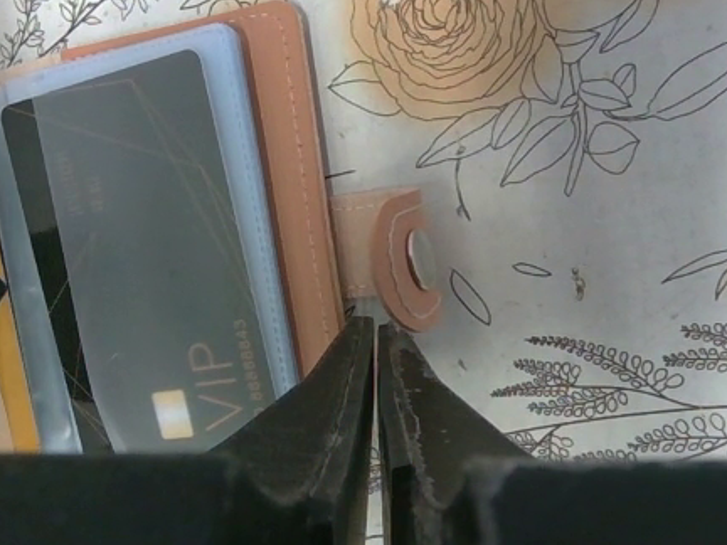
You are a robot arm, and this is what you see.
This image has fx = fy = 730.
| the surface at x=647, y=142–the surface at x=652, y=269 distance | 2.4cm |
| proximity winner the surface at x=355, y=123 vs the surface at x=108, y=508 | the surface at x=108, y=508 |
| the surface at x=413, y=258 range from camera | 15.0cm |
